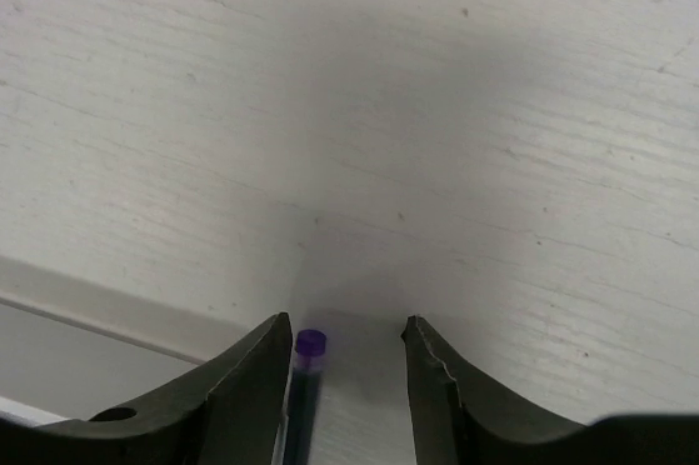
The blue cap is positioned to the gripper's left.
